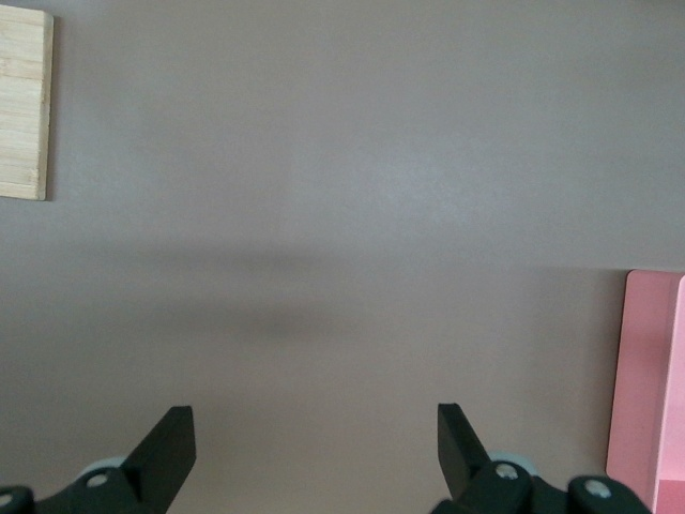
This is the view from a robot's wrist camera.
**Can you tell how far the surface at 297,268 is from the camera?**
22.3 inches

**Which is nearer in depth, the surface at 134,24 or the surface at 573,484?**
the surface at 573,484

**is the surface at 524,30 nearer to camera compared to the surface at 84,486
Yes or no?**
no

**distance the surface at 297,268 and the surface at 155,109**
11.1 inches

**Work out how far the surface at 640,229 is from the surface at 134,24.**
28.7 inches

**Give me the range from the camera to the surface at 155,109.**
21.5 inches

**Camera distance of the surface at 640,229?**
22.0 inches

